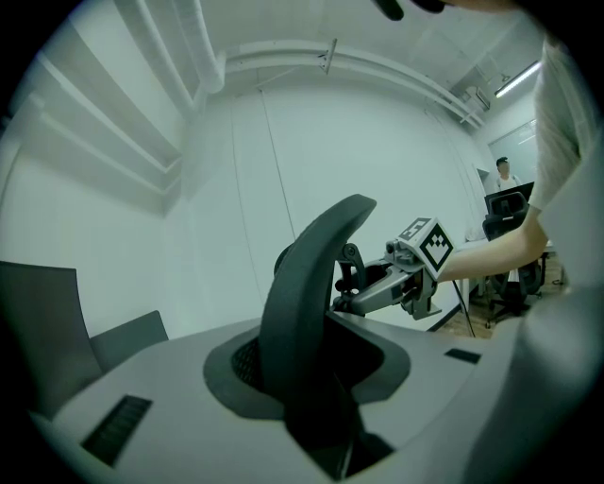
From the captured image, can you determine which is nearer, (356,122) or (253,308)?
(253,308)

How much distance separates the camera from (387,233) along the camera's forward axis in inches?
38.39

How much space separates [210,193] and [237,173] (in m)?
0.233

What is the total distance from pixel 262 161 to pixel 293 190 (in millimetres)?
325

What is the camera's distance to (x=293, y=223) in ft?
2.985

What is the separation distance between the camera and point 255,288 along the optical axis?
838 millimetres

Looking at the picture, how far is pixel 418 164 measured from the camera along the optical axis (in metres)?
1.086

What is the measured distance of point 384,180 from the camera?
1.024 meters

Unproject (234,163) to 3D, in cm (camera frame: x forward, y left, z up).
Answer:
(91.5, 49.6, 56.6)

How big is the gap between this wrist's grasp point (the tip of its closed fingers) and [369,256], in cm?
95.5

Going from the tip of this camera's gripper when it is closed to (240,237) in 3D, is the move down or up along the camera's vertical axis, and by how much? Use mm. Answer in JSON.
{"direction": "up", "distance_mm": 68}

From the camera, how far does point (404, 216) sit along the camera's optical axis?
100.4cm

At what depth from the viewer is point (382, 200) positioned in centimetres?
100.0

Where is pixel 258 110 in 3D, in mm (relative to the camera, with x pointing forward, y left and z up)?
(996, 400, 1181)

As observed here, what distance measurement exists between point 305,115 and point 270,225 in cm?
105.3

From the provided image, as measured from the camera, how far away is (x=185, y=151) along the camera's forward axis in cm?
87.6

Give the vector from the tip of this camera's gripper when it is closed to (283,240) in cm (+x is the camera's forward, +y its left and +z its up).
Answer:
(78.1, 12.5, 5.0)

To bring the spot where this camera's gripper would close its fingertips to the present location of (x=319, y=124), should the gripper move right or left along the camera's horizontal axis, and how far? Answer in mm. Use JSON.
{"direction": "right", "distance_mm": 143}

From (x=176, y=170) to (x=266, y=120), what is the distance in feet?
2.776

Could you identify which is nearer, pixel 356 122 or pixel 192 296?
pixel 192 296

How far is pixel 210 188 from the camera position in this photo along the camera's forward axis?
876 mm

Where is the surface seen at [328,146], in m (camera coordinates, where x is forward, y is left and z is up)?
(1.012, -0.214, 0.745)

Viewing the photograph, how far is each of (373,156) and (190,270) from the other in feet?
5.451

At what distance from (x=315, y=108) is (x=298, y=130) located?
1.272 feet

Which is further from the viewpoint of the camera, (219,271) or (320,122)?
(320,122)
